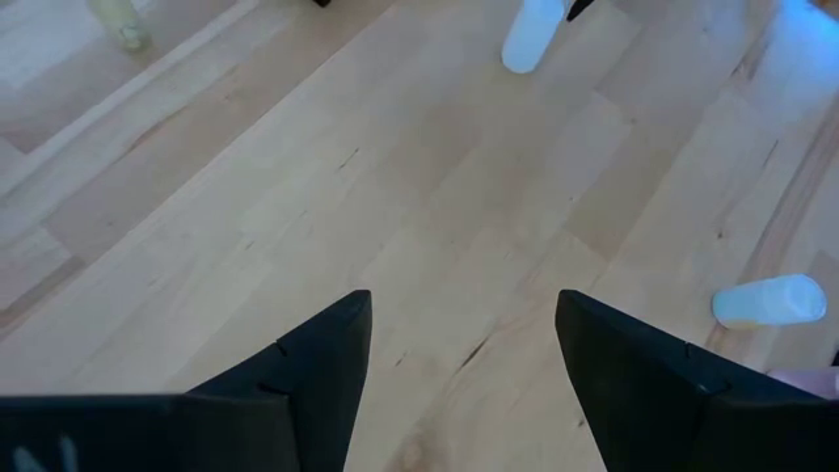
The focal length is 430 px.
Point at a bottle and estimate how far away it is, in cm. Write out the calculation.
Location: (531, 47)
Edge pixels: (513, 25), (549, 40)
Apparent size = sqrt((549 - 513)^2 + (40 - 25)^2) = 39 px
Real size: about 3.2 cm
Distance = focal length * real size / apparent size = 430 * 3.2 / 39 = 35.3 cm
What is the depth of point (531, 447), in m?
0.285
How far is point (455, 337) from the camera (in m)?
0.300
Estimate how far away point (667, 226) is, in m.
0.348
